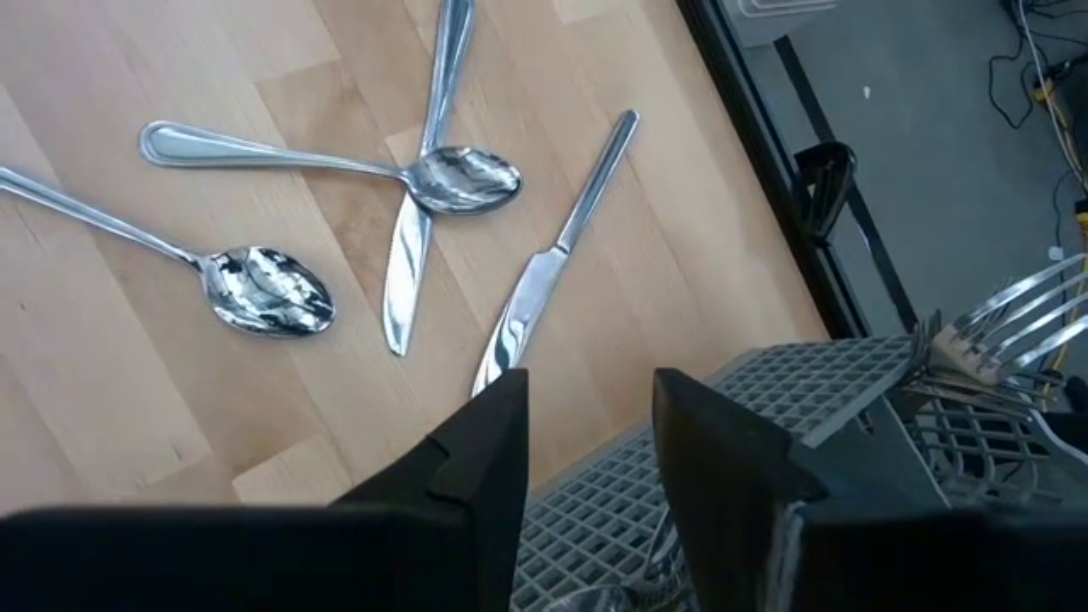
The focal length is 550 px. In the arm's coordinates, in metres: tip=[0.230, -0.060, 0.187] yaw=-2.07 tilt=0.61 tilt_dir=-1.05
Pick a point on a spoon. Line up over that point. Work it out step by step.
Spoon: at (463, 181)
Going straight down, the gripper lands at: (432, 389)
Offset right in the picture ≈ 0.009 m
Offset up in the picture ≈ 0.107 m
Picture right, in the arm's axes = (cos(yaw), sin(yaw)) = (cos(-2.07), sin(-2.07)) = (-0.479, -0.878)
Picture up, in the arm's axes = (-sin(yaw), cos(yaw)) = (0.878, -0.479)
Move = offset right × picture right + offset up × picture up = 0.009 × (-0.479, -0.878) + 0.107 × (0.878, -0.479) = (0.090, -0.059) m
Goal = tip + move = (0.230, -0.060) + (0.090, -0.059) = (0.320, -0.119) m
Length of the move = √(0.090² + (-0.059)²) = 0.108 m
Lined up already (within 0.02 m)? 0.108 ≥ 0.02, so no
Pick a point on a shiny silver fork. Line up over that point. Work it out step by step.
Shiny silver fork: at (988, 347)
Going straight down, the gripper lands at: (432, 389)
Offset right in the picture ≈ 0.195 m
Offset up in the picture ≈ 0.018 m
Picture right, in the arm's axes = (cos(yaw), sin(yaw)) = (cos(-2.07), sin(-2.07)) = (-0.479, -0.878)
Picture up, in the arm's axes = (-sin(yaw), cos(yaw)) = (0.878, -0.479)
Move = offset right × picture right + offset up × picture up = 0.195 × (-0.479, -0.878) + 0.018 × (0.878, -0.479) = (-0.078, -0.180) m
Goal = tip + move = (0.230, -0.060) + (-0.078, -0.180) = (0.152, -0.240) m
Length of the move = √((-0.078)² + (-0.180)²) = 0.196 m
Lined up already (within 0.02 m)? 0.196 ≥ 0.02, so no
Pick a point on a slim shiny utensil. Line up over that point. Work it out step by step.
Slim shiny utensil: at (527, 303)
Going straight down, the gripper lands at: (432, 389)
Offset right in the picture ≈ 0.053 m
Offset up in the picture ≈ 0.049 m
Picture right, in the arm's axes = (cos(yaw), sin(yaw)) = (cos(-2.07), sin(-2.07)) = (-0.479, -0.878)
Picture up, in the arm's axes = (-sin(yaw), cos(yaw)) = (0.878, -0.479)
Move = offset right × picture right + offset up × picture up = 0.053 × (-0.479, -0.878) + 0.049 × (0.878, -0.479) = (0.018, -0.070) m
Goal = tip + move = (0.230, -0.060) + (0.018, -0.070) = (0.248, -0.130) m
Length of the move = √(0.018² + (-0.070)²) = 0.072 m
Lined up already (within 0.02 m)? 0.072 ≥ 0.02, so no
